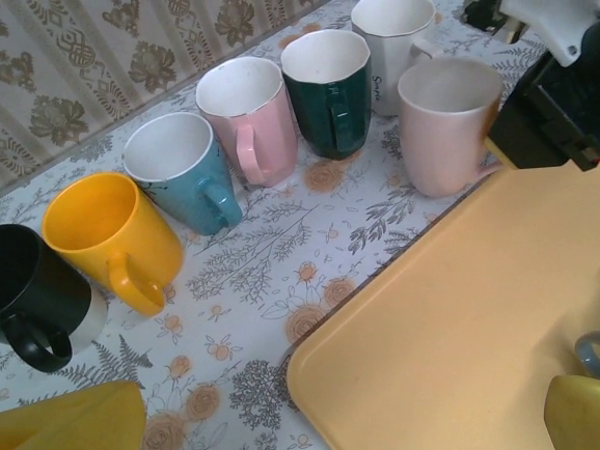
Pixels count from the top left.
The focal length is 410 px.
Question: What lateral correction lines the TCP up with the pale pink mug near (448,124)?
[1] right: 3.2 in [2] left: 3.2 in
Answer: [1]

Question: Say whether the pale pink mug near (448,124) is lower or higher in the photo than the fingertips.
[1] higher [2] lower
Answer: [1]

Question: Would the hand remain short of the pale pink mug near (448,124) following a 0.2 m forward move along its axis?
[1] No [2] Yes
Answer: [2]

